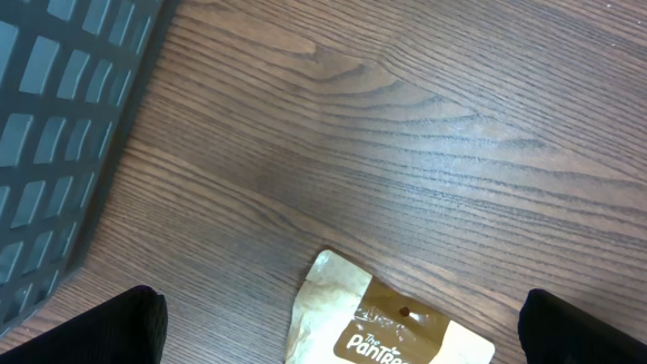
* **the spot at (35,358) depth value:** 2.5in
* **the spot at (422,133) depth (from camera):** 10.5in
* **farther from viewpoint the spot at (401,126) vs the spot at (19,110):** the spot at (401,126)
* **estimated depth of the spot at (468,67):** 10.3in
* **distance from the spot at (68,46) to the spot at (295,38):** 5.7in
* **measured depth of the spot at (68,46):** 6.9in
